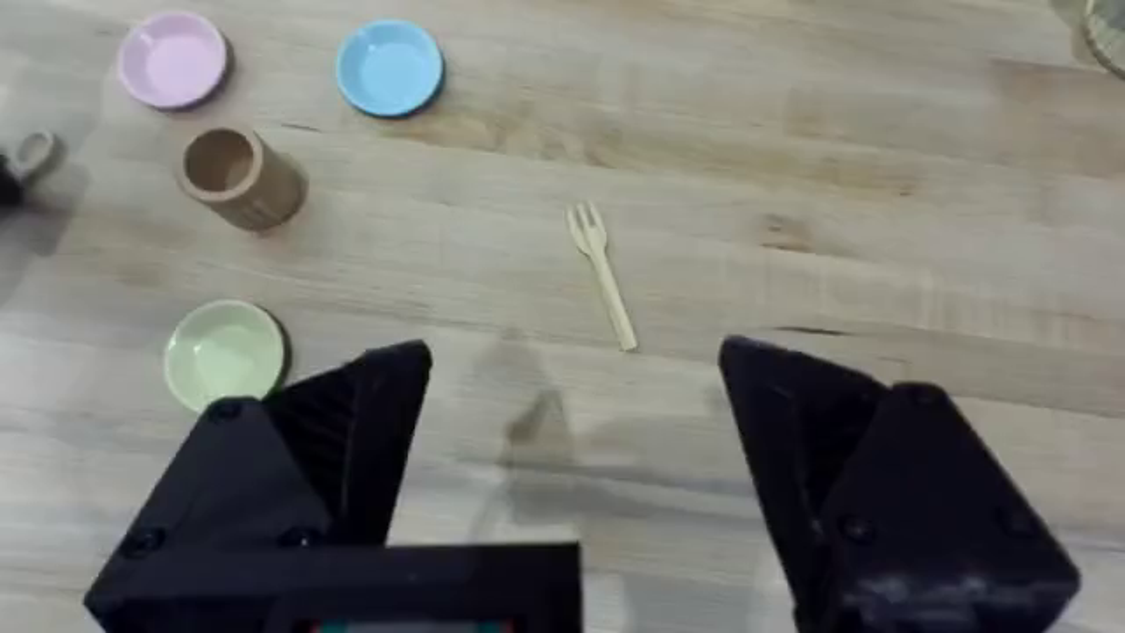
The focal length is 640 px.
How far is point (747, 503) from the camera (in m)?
0.44
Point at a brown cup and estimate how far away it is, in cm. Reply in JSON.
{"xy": [236, 174], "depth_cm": 44.7}
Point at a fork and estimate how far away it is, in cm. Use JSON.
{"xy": [584, 218], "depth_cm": 47.1}
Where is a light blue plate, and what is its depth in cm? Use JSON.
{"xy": [389, 62], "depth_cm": 49.1}
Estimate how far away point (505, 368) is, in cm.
45.1
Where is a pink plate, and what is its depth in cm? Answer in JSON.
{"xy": [173, 50], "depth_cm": 48.7}
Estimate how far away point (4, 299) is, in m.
0.45
